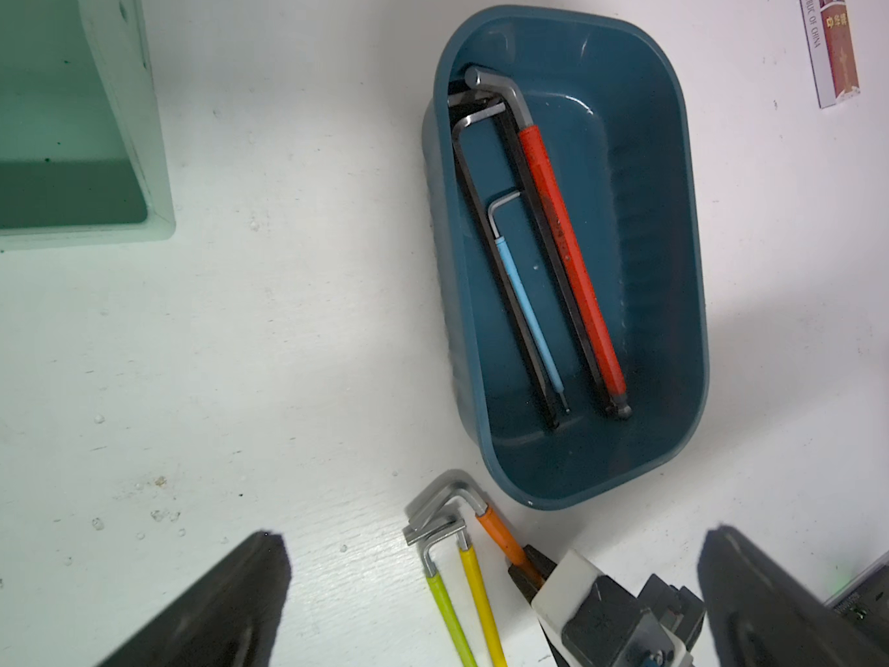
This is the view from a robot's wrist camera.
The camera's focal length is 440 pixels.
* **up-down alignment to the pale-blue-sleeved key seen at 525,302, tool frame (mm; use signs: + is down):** 44
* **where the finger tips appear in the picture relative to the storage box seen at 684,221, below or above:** below
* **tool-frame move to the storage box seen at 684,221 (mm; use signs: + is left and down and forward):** [-123, -2, 215]
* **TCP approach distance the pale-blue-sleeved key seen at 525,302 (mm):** 198
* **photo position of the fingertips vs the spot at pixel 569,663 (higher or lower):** higher
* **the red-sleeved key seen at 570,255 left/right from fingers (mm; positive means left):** -50
